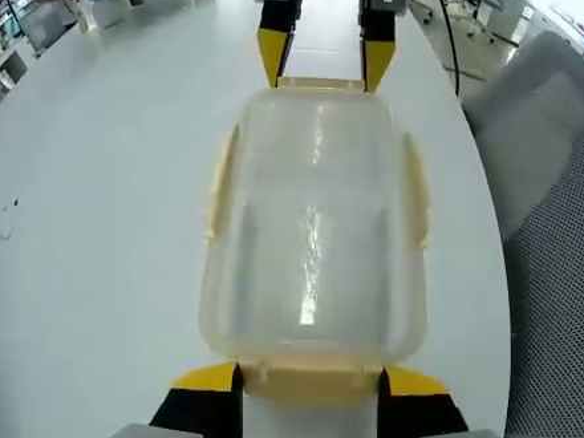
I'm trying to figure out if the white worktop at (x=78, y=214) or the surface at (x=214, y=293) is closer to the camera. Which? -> the surface at (x=214, y=293)
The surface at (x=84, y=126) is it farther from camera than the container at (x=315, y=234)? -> yes
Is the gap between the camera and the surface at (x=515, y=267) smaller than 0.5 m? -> yes
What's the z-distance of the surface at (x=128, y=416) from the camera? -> 0.154 m
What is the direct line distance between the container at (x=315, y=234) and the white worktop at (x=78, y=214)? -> 0.251 m
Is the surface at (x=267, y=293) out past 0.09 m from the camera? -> yes
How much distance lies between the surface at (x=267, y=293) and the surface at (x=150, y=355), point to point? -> 0.107 m
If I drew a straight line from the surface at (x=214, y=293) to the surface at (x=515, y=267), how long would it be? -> 0.283 m
